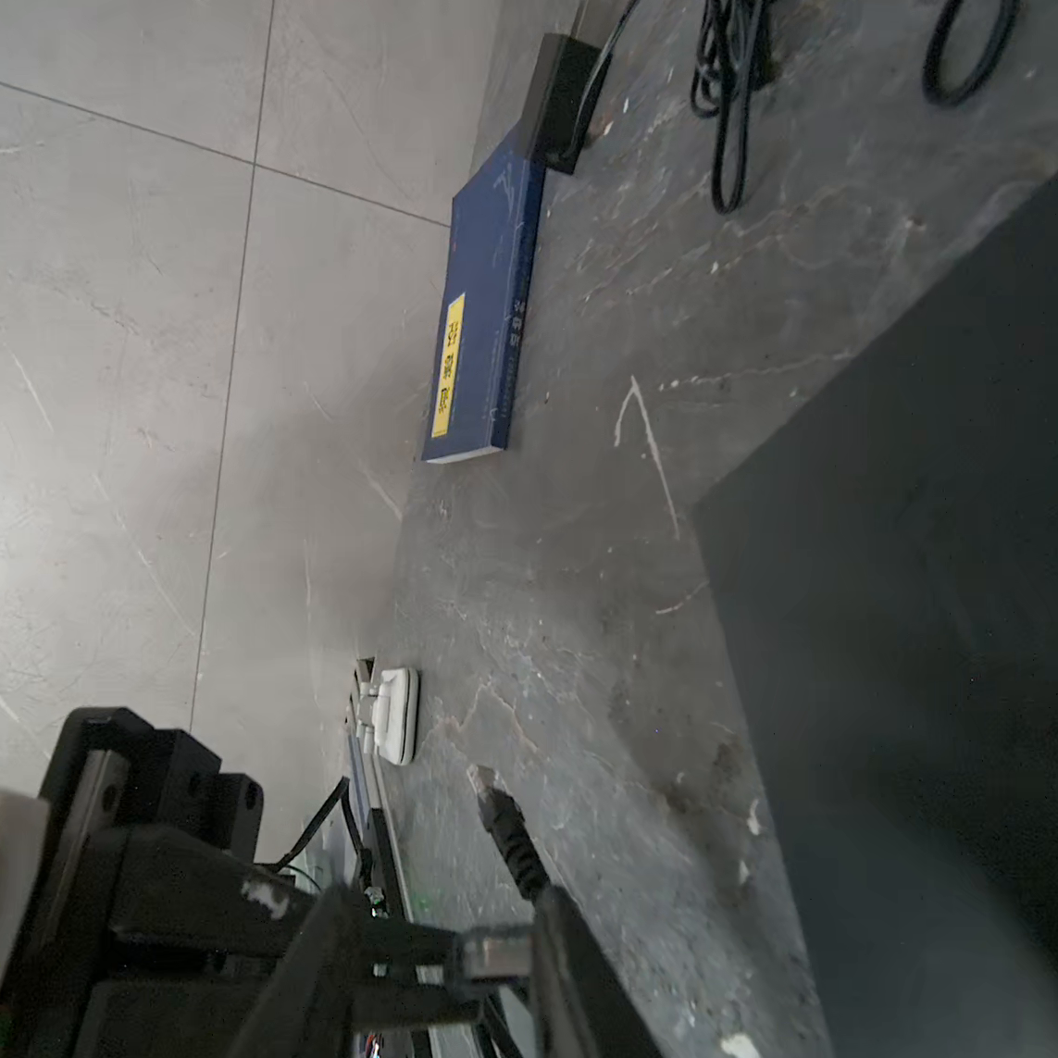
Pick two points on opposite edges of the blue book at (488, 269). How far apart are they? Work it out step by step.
Real span: about 19.0 cm
Edge pixels: (466, 458), (504, 140)
Span in the image = sqrt((504 - 466)^2 + (458 - 140)^2) = 320 px
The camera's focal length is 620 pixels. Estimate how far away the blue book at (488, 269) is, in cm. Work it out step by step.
Depth = focal length * real span / span in the image = 620 * 19.0 / 320 = 36.8 cm
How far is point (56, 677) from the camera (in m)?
0.65
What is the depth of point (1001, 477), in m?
0.09
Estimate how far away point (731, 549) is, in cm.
14.1
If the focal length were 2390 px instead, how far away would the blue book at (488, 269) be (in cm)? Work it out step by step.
Depth = focal length * real span / span in the image = 2390 * 19.0 / 320 = 141.9 cm
